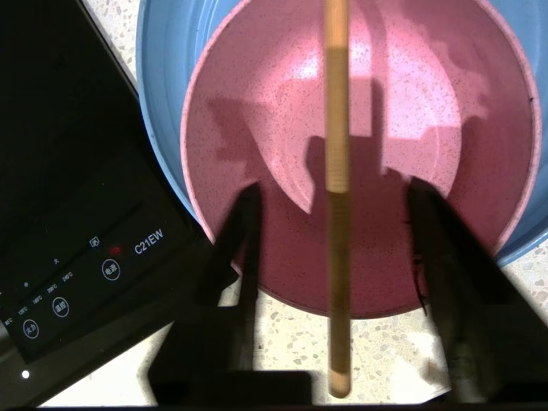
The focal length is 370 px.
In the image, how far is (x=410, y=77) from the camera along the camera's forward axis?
14.9 centimetres

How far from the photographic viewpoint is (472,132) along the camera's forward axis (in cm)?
13.5

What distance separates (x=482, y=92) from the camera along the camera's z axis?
123 mm

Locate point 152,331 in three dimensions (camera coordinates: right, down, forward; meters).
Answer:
(-0.068, 0.071, 0.214)

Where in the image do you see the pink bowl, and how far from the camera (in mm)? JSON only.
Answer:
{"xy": [431, 115], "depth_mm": 147}

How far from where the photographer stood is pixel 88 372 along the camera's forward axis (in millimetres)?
233

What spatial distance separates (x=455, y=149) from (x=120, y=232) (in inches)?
6.96

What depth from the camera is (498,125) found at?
4.59 inches

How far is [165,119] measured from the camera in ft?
0.590

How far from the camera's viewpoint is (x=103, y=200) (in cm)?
21.7

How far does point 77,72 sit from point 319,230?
165 mm

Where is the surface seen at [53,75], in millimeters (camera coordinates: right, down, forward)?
(-125, -74, 224)

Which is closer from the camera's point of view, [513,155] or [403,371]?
[513,155]

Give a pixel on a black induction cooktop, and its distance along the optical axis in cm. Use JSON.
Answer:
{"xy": [55, 172], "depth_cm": 22.8}

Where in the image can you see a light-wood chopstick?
[337,85]

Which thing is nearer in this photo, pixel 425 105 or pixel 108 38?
pixel 425 105

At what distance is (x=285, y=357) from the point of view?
0.635 feet

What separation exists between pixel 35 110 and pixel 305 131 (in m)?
0.168

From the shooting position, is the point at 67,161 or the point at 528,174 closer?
the point at 528,174

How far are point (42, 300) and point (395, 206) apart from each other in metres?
0.220
